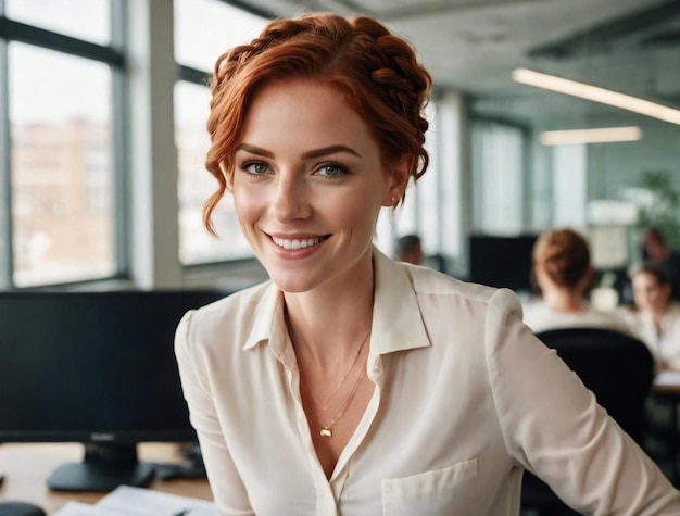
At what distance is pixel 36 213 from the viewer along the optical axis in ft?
16.1

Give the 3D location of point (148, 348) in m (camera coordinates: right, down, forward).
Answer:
(-0.48, 0.22, 1.84)

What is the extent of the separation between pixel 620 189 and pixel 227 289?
6.62m

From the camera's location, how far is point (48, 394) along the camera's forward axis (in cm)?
185

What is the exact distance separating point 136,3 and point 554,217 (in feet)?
18.7

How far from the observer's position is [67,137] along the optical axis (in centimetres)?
521

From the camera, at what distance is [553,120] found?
8930 millimetres

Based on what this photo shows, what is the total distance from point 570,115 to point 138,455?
24.6 feet

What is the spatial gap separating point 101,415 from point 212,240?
483 cm

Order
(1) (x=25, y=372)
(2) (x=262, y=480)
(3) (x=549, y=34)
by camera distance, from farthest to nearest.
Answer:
1. (3) (x=549, y=34)
2. (1) (x=25, y=372)
3. (2) (x=262, y=480)

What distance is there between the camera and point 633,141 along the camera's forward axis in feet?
24.8

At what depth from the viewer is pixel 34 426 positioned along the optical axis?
1.85 m

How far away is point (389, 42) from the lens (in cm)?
112

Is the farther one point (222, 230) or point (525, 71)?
point (222, 230)

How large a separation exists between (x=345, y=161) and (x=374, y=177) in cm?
6

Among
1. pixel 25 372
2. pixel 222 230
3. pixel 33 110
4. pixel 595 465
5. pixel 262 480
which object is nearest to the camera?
pixel 595 465

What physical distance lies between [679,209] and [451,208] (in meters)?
4.53

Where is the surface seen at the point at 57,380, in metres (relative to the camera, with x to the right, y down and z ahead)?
(-0.70, 0.31, 1.85)

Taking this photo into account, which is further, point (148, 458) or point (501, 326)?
point (148, 458)

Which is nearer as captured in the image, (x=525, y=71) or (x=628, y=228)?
(x=525, y=71)

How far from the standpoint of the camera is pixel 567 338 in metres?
2.28

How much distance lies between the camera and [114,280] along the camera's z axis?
5.56m

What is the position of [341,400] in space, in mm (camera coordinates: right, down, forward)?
(3, 241, 1259)
